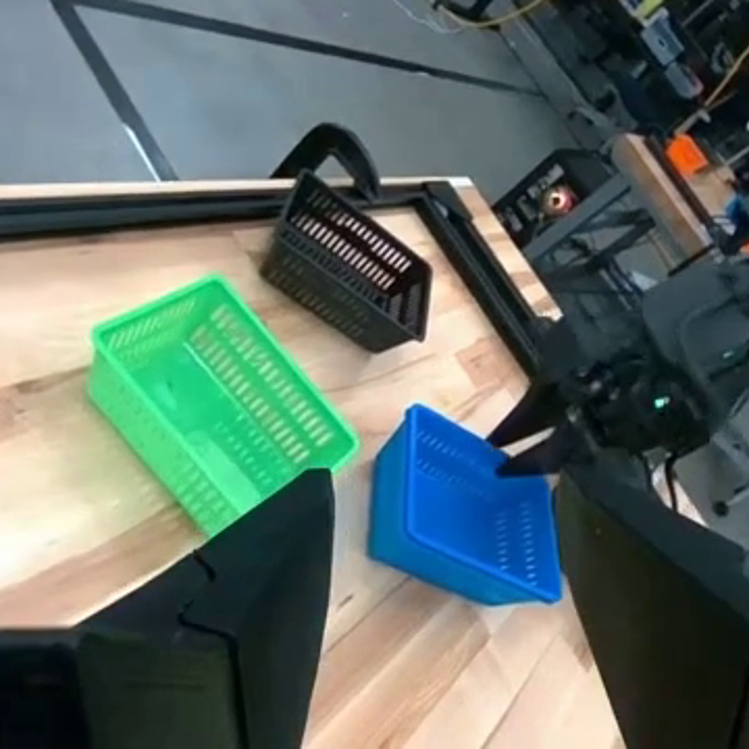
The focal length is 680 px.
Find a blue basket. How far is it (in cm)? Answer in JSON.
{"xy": [462, 521], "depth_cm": 55.6}
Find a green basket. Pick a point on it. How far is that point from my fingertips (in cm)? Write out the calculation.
Where the fingertips would meet: at (445, 499), depth: about 11.0 cm
Green basket: at (217, 408), depth: about 46.6 cm
Forward = object depth - fingertip depth = 46.6 - 11.0 = 35.6 cm
Right of the fingertips: about -12.5 cm
Down from the fingertips: about 0.0 cm
Distance = sqrt(forward^2 + right^2 + down^2) = sqrt(35.6^2 + (-12.5)^2 + 0.0^2) = 37.7 cm
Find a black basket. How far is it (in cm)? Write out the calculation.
Pixel: (338, 242)
Opposite edges: (281, 221), (426, 323)
Size in the image = sqrt((426 - 281)^2 + (323 - 221)^2) = 177 px
Physical size: about 16.2 cm
Depth = focal length * physical size / size in the image = 680 * 16.2 / 177 = 62.2 cm
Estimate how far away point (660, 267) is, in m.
3.462
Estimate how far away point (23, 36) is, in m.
1.729
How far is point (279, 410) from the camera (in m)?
0.473
